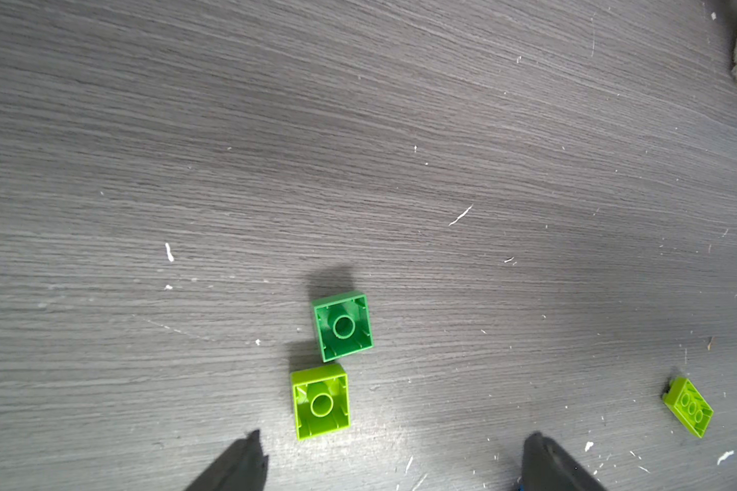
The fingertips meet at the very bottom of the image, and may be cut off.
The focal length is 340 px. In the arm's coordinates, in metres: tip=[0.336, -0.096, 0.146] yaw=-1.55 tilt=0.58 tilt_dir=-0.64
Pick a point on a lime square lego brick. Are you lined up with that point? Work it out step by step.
Lime square lego brick: pixel (321, 399)
Spot straight below the gripper: (309, 346)
Gap right in the picture ≈ 0.005 m
Gap up in the picture ≈ -0.028 m
Picture right, in the arm's axes = (cos(yaw), sin(yaw)) = (cos(-1.55), sin(-1.55)) = (0.021, -1.000)
Picture up, in the arm's axes = (-sin(yaw), cos(yaw)) = (1.000, 0.021)
Move = gap right × picture right + gap up × picture up = 0.005 × (0.021, -1.000) + (-0.028) × (1.000, 0.021) = (-0.028, -0.006) m
New position = tip + move = (0.336, -0.096) + (-0.028, -0.006) = (0.308, -0.102) m
Distance to move = √((-0.028)² + (-0.006)²) = 0.029 m
Lined up (within 0.02 m)? 0.029 ≥ 0.02, so no
